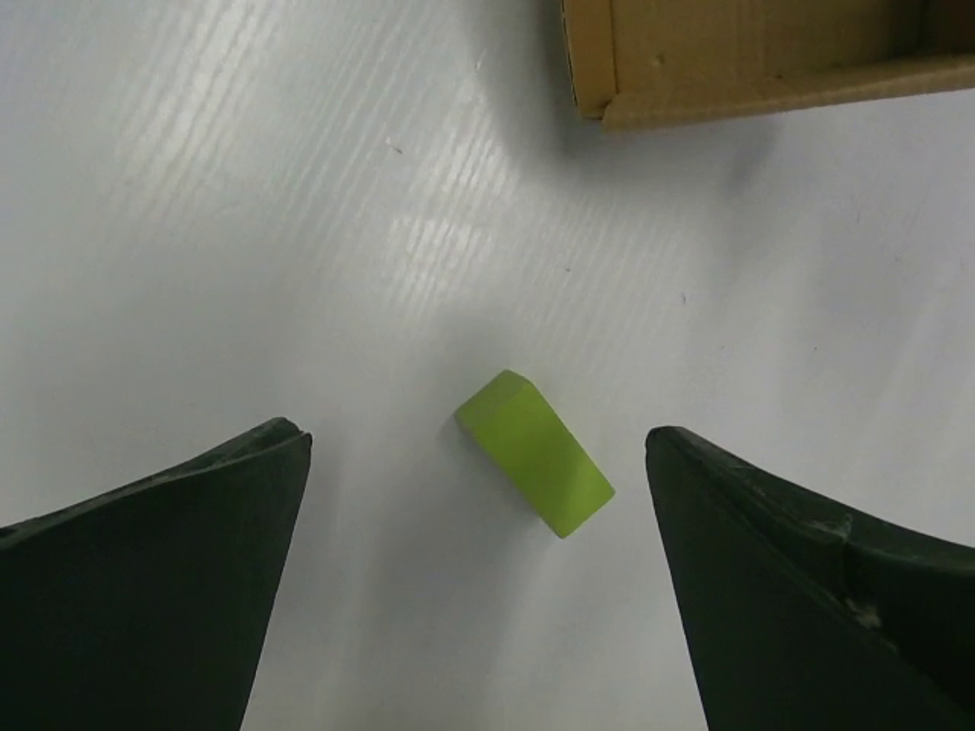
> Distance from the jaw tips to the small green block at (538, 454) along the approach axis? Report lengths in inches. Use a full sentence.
Only counting the approach direction, the small green block at (538, 454) is forward of the fingertip plane by 0.8 inches.
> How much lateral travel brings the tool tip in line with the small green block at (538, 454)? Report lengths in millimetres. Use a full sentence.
Seen from the wrist camera, the small green block at (538, 454) is offset from the fingertips by 18 millimetres right.
